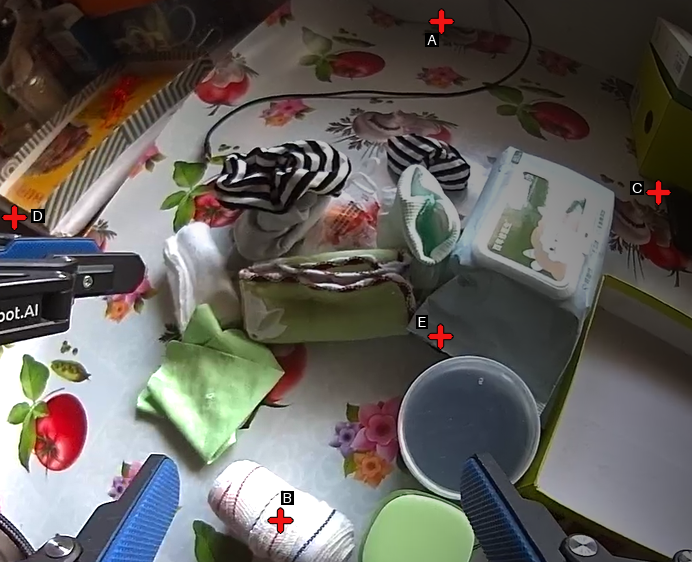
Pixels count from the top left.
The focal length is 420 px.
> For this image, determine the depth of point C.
0.324 metres
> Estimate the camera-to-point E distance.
0.241 metres
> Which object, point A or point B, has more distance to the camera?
Point A
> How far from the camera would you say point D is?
0.459 metres
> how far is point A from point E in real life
0.490 metres
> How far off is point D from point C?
0.784 metres
